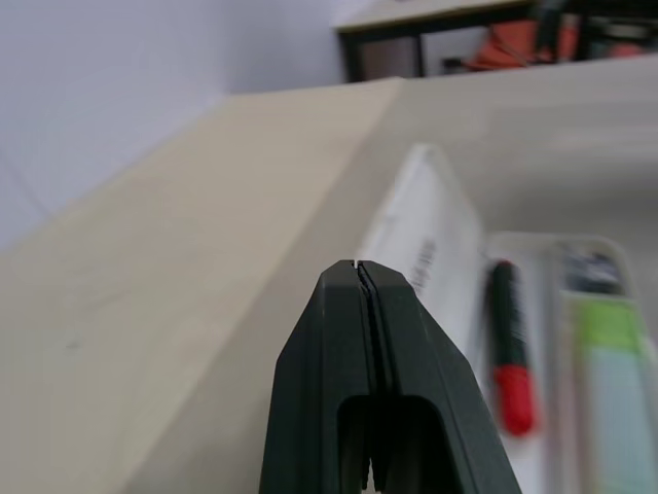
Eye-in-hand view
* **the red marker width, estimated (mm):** 17
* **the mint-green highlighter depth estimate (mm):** 178
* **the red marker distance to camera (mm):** 208
